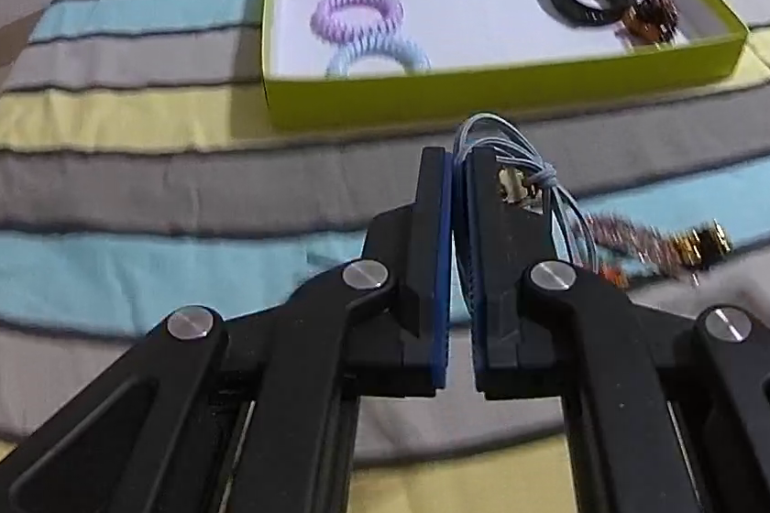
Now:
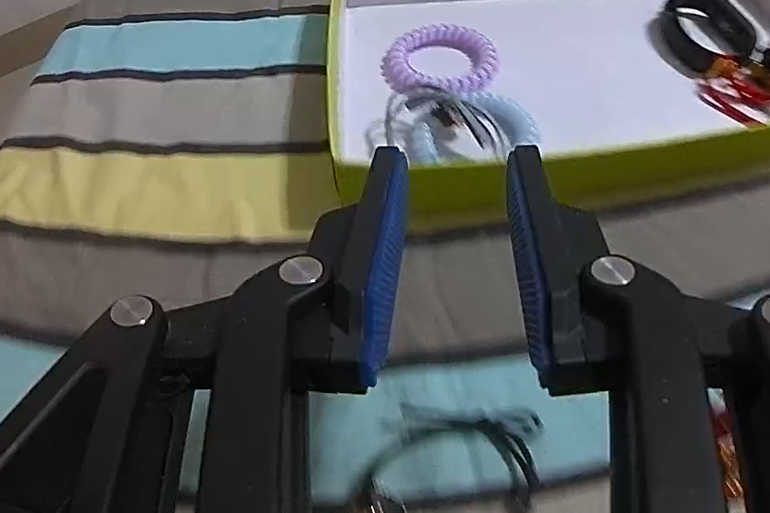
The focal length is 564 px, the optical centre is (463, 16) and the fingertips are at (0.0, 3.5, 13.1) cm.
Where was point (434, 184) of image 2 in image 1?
[341, 97]
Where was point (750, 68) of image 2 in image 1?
[625, 20]
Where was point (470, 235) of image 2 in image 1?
[371, 143]
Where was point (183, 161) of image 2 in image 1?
[150, 95]
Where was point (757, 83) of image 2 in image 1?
[631, 33]
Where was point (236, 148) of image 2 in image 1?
[192, 84]
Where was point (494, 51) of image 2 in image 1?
[401, 8]
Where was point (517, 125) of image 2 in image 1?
[413, 59]
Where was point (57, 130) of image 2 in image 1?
[48, 78]
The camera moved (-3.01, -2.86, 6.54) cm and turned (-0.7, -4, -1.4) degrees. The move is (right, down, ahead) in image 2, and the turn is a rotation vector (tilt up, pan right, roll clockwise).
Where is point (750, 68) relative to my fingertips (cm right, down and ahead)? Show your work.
Same point in image 1: (625, 20)
Lens distortion: too large to triangulate
Estimated depth ≈ 28.4 cm
Right of the camera ≈ 16.0 cm
Down from the camera ≈ 2.9 cm
From the fingertips = (right, down, depth) - fingertips = (16.0, 2.9, 28.4) - (0.0, 3.5, 13.1) = (16.0, -0.6, 15.3) cm
Between the fingers? no
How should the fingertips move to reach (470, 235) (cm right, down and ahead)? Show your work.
Same point in image 1: (371, 143)
Lens distortion: too large to triangulate
Estimated depth ≈ 20.9 cm
Right of the camera ≈ 0.3 cm
Down from the camera ≈ 8.6 cm
From the fingertips = (right, down, depth) - fingertips = (0.3, 8.6, 20.9) - (0.0, 3.5, 13.1) = (0.3, 5.1, 7.8) cm
Between the fingers? no
